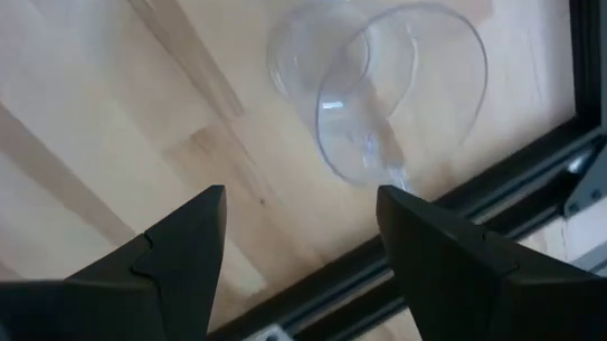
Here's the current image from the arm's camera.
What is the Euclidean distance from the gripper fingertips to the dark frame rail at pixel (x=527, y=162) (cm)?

24.6 centimetres.

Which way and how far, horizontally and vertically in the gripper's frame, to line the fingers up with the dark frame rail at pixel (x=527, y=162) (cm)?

18.0 centimetres to the right, 5.8 centimetres down.

